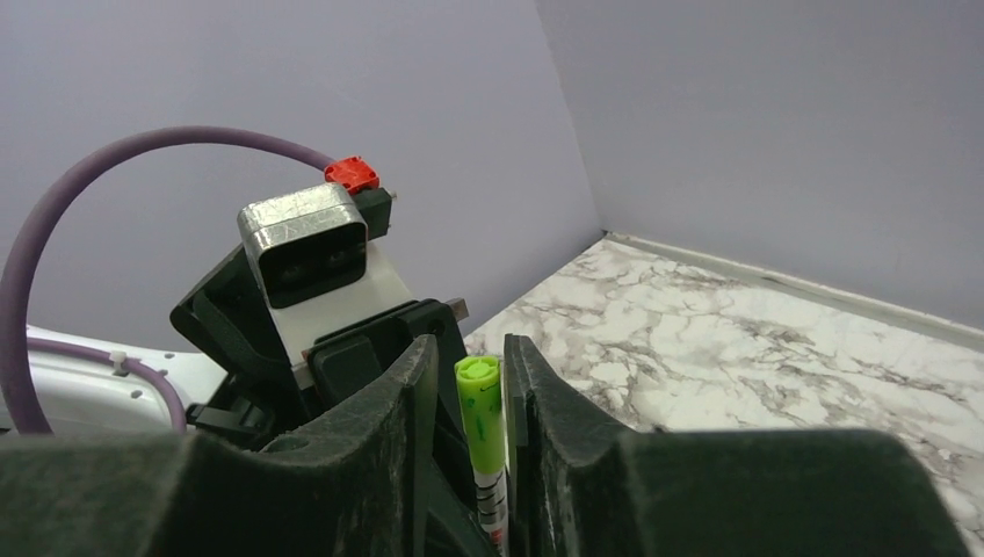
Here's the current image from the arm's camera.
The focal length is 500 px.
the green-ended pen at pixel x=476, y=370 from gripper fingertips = 0.7 inches
